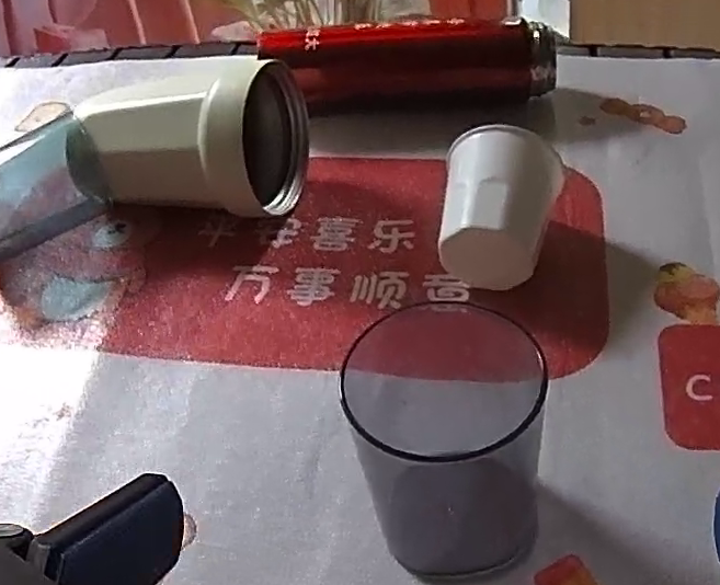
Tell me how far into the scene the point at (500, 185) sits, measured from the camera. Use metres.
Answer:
0.39 metres
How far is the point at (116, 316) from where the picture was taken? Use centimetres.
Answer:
43 centimetres
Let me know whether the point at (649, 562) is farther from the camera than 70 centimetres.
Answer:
no
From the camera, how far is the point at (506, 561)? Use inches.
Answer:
12 inches
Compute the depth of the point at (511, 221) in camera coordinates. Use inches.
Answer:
15 inches
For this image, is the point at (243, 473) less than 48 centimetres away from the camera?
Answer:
yes
